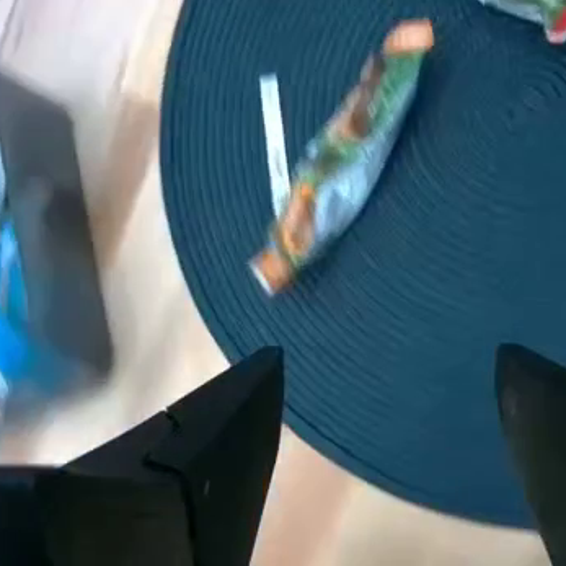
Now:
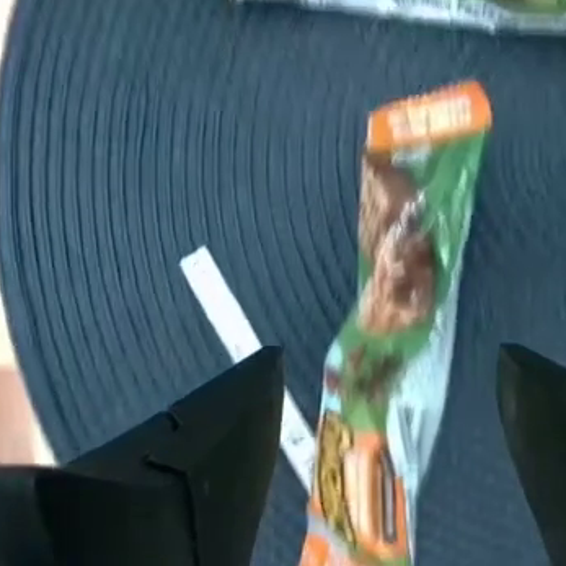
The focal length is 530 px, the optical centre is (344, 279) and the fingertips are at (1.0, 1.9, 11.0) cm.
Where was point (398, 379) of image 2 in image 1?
[333, 165]
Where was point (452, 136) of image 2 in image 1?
[417, 52]
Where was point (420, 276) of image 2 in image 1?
[365, 120]
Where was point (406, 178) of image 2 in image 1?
[382, 67]
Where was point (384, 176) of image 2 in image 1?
[375, 64]
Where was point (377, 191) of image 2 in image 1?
[369, 71]
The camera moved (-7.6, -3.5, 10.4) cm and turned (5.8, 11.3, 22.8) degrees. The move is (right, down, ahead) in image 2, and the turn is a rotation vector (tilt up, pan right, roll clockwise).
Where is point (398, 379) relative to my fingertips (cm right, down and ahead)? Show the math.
Match in image 1: (333, 165)
Lens distortion: small
Without the rotation = (333, 165) rotated by (-5.8, -11.3, -22.8) degrees = (196, 250)
Parallax in x = 196 − 398 = -202 px
Pixels from centre = 196 − 344 = -148 px
Depth = (focal length × move right − pixels from centre × move ahead) ÷ parallax = (530 × (-7.6) − (-148) × 10.4) ÷ (-202) = (-4028 − (-1539.2)) ÷ (-202) = -2488.8 ÷ (-202) = 12.3 cm
Right of the camera = (x − centre x) × depth ÷ focal length = (398 − 344) × 12.3 ÷ 530 = 1.3 cm
Down from the camera = (y − centre y) × depth ÷ focal length = (379 − 279) × 12.3 ÷ 530 = 2.3 cm
From the fingertips = (right, down, depth) − fingertips = (1.3, 2.3, 12.3) − (1.0, 1.9, 11.0) = (0.3, 0.4, 1.3) cm
If I closed now, would that point be between the fingertips? maybe
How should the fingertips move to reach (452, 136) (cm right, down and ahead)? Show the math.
Match in image 1: (417, 52)
Lens distortion: small
Without the rotation = (417, 52) rotated by (-5.8, -11.3, -22.8) degrees = (233, 121)
Parallax in x = 233 − 452 = -219 px
Pixels from centre = 233 − 344 = -111 px
Depth = (focal length × move right − pixels from centre × move ahead) ÷ parallax = (530 × (-7.6) − (-111) × 10.4) ÷ (-219) = (-4028 − (-1154.4)) ÷ (-219) = -2873.6 ÷ (-219) = 13.1 cm
Right of the camera = (x − centre x) × depth ÷ focal length = (452 − 344) × 13.1 ÷ 530 = 2.7 cm
Down from the camera = (y − centre y) × depth ÷ focal length = (136 − 279) × 13.1 ÷ 530 = -3.5 cm
From the fingertips = (right, down, depth) − fingertips = (2.7, -3.5, 13.1) − (1.0, 1.9, 11.0) = (1.7, -5.4, 2.1) cm
If I closed now, would that point be between the fingertips? no
